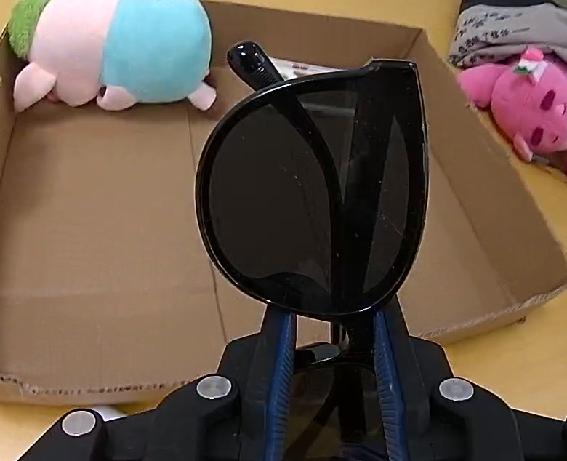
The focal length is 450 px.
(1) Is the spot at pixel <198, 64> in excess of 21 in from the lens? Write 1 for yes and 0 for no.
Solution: 0
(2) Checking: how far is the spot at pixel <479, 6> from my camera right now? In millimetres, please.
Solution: 691 mm
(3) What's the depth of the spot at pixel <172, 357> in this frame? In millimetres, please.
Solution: 270 mm
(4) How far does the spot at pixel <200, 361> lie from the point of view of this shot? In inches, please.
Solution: 10.8 in
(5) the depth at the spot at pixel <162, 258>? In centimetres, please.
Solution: 31.0 cm
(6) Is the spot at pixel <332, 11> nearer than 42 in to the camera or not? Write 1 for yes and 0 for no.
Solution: 1
